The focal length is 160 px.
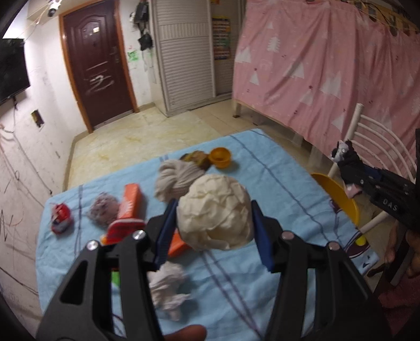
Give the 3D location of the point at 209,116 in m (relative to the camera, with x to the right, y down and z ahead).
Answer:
(-0.008, -0.693, 2.038)

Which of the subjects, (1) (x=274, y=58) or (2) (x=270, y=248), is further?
(1) (x=274, y=58)

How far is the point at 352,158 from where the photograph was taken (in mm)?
161

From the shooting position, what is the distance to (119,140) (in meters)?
1.793

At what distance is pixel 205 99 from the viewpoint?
7.352 ft

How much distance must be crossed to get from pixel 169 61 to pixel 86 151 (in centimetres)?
154.6

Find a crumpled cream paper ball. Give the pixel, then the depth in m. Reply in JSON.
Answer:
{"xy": [214, 212], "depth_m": 0.089}

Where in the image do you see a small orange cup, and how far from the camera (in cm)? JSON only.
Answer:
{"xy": [220, 157], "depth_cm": 31.3}

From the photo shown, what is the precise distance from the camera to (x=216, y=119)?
6.458ft

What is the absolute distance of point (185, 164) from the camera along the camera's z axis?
25.4 cm

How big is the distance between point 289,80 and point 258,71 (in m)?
0.352

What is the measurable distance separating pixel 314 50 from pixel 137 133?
2.077 metres

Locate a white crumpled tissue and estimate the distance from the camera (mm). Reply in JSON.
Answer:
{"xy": [168, 288], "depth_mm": 142}

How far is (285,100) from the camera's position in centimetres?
127.3

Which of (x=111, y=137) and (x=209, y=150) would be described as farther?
(x=111, y=137)

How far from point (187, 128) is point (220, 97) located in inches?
35.54

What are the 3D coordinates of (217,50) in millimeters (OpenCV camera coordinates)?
(101, -1667, 1861)

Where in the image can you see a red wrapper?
(61, 218)

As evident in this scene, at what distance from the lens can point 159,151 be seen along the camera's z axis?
158.1 cm

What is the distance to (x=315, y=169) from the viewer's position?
1.257 meters

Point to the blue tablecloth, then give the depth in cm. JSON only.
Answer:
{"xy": [264, 173], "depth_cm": 29.1}

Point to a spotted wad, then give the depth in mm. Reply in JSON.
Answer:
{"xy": [103, 212], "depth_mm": 216}

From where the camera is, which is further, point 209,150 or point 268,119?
point 268,119
